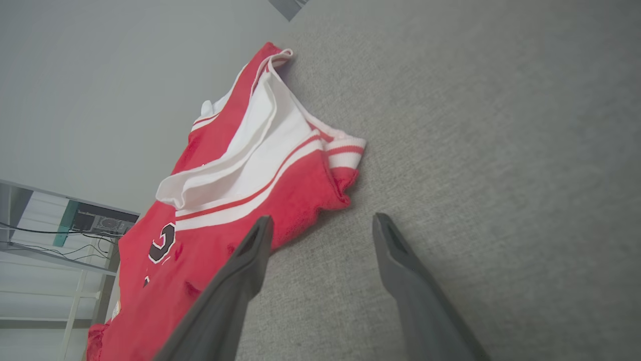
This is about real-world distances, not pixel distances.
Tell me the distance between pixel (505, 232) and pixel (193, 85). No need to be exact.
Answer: around 72 cm
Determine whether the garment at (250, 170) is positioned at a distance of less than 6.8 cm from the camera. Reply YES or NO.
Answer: NO
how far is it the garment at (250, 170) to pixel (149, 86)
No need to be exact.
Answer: around 62 cm
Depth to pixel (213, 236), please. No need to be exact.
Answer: around 17 cm
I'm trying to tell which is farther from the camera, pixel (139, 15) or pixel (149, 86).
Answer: pixel (149, 86)
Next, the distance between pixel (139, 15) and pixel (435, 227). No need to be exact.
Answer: around 67 cm
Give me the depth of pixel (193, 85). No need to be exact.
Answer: around 61 cm
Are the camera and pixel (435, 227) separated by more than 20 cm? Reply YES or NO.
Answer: NO
